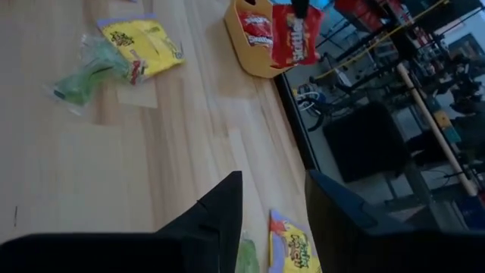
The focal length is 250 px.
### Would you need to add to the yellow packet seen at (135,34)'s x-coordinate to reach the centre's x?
Yes.

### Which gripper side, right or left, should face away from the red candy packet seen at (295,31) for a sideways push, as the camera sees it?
Left.

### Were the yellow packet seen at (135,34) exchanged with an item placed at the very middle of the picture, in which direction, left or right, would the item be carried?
Left.

